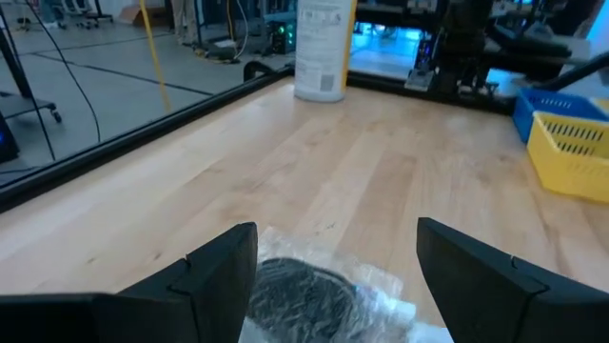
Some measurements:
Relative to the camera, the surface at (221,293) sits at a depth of 0.07 metres.
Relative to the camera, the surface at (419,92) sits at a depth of 0.66 metres.
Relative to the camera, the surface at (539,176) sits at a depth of 0.40 metres.
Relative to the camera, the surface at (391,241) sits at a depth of 0.29 metres.
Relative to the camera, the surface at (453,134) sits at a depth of 0.51 metres.
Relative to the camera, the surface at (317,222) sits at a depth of 0.31 metres.
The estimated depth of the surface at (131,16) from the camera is 5.52 metres.
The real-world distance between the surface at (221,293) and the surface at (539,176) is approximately 0.46 metres.
